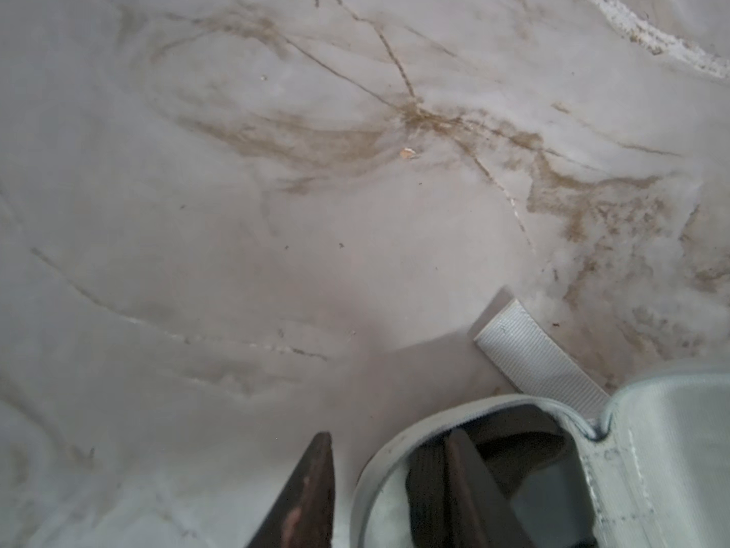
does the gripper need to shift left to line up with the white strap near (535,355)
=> no
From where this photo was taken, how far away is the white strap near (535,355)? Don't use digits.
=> thirteen centimetres
